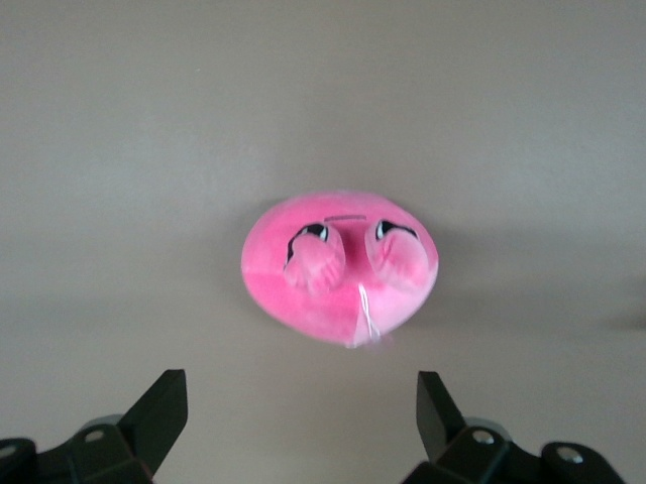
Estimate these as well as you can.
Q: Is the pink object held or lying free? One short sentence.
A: The pink object is lying free on the surface.
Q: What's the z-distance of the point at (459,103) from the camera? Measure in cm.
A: 43.9
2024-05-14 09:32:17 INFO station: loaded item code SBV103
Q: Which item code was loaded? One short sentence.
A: The item code loaded was SBV103.
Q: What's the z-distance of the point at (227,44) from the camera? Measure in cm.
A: 43.0
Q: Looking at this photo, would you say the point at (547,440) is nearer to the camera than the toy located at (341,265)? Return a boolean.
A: False
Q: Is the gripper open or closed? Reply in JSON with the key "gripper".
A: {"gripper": "open"}
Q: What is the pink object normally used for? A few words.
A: Playing with or cuddling
